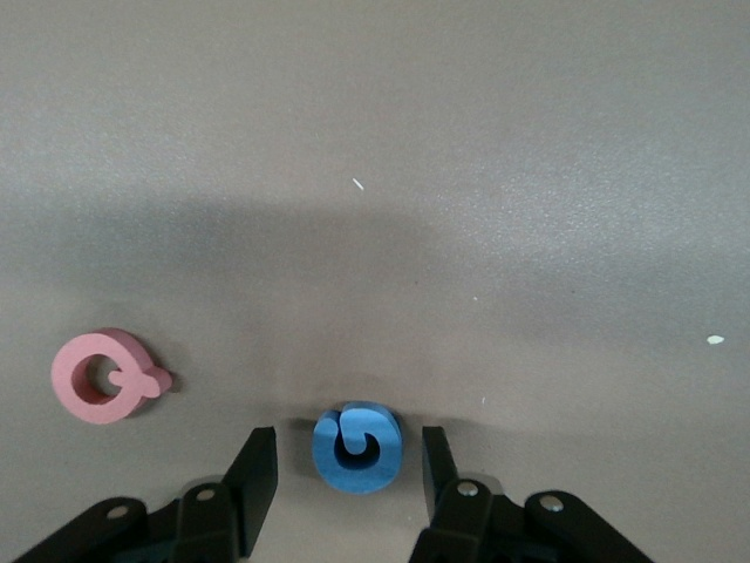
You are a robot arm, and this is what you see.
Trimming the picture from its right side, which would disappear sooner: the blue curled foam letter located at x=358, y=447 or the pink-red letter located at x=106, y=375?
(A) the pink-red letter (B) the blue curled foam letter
(B)

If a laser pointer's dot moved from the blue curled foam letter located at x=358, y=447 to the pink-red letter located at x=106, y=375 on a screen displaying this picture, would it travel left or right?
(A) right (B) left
(B)

